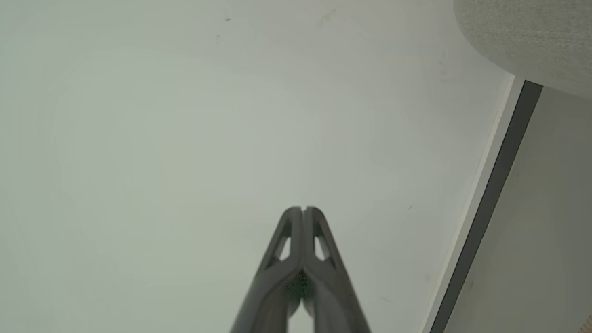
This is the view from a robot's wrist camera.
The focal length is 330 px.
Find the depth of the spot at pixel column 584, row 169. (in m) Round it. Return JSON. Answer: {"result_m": 0.52}
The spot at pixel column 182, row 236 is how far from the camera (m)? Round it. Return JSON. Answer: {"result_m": 0.73}
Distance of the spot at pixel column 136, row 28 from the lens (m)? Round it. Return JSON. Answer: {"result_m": 0.57}
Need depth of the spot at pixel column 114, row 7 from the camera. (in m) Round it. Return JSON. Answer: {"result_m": 0.56}
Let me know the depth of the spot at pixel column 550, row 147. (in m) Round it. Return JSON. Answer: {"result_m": 0.60}
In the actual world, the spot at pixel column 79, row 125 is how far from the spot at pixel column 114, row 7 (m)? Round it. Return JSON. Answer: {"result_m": 0.22}
